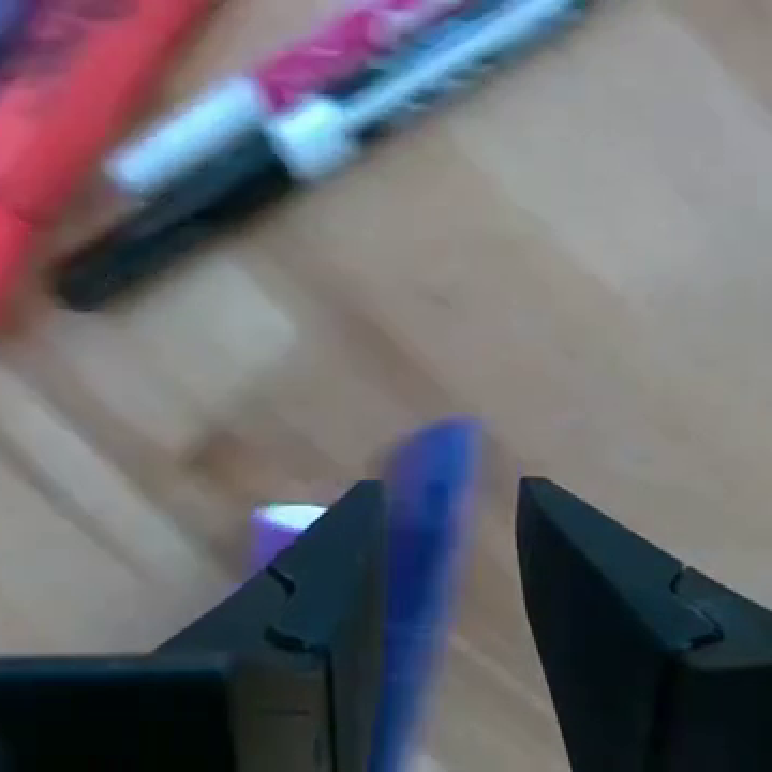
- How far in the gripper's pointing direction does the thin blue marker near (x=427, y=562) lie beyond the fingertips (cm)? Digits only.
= 1.3
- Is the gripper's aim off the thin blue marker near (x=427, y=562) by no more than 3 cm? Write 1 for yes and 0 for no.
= 1
